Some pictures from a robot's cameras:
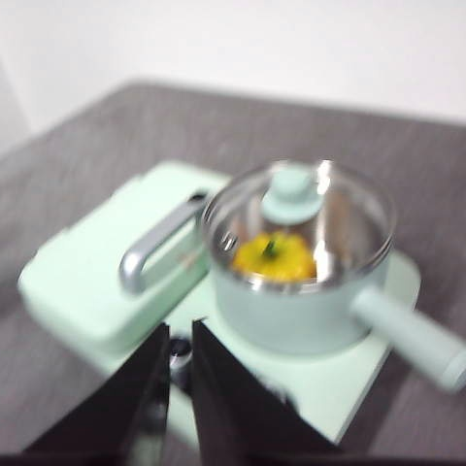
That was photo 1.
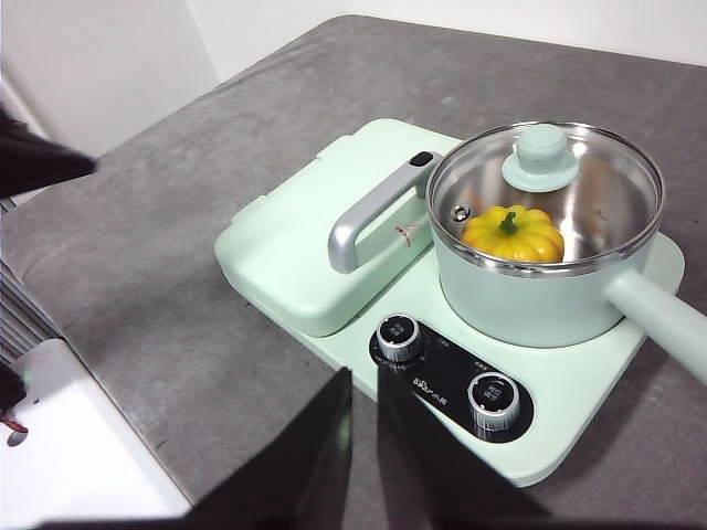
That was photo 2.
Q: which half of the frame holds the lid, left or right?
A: right
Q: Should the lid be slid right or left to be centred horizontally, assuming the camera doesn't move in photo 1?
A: left
